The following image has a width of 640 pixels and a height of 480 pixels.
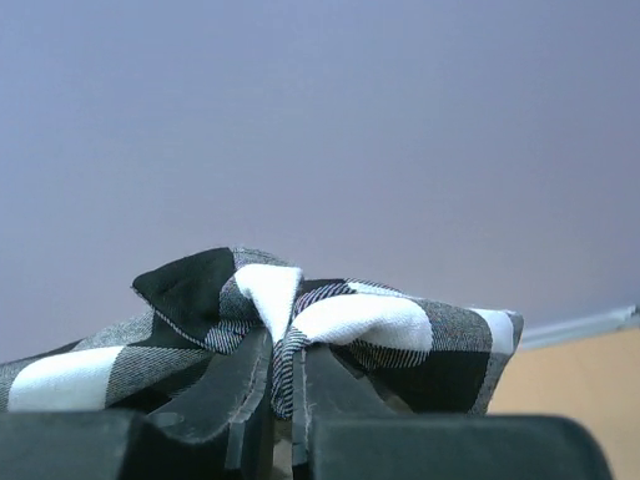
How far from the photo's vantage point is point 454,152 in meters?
0.63

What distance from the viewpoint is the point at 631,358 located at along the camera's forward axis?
0.70m

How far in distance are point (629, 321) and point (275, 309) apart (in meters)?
0.80

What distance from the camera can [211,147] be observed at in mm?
633

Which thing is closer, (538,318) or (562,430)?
(562,430)

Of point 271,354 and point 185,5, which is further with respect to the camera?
point 185,5

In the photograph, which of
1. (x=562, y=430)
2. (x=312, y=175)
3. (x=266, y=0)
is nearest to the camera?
(x=562, y=430)

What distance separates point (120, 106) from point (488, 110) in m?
0.45

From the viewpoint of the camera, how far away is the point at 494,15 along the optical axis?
1.770 feet

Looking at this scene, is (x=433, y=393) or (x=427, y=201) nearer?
(x=433, y=393)

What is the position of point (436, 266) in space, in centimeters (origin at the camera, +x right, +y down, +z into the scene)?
(17.2, 3.9, 73.7)

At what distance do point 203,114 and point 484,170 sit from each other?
362 millimetres

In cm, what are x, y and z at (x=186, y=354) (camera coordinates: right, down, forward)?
(-4.0, 3.5, 14.6)

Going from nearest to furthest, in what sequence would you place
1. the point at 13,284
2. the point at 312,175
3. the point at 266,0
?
1. the point at 266,0
2. the point at 312,175
3. the point at 13,284

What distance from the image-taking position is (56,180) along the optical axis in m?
0.66

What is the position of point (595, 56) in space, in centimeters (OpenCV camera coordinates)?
(30.8, -20.4, 56.3)

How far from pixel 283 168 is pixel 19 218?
1.307ft

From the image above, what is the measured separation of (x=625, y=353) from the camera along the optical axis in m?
0.71

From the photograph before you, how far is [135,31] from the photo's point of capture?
0.55 metres

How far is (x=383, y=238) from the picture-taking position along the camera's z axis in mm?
711

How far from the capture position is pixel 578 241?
0.70m

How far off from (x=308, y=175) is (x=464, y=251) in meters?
0.26

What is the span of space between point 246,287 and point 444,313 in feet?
0.19
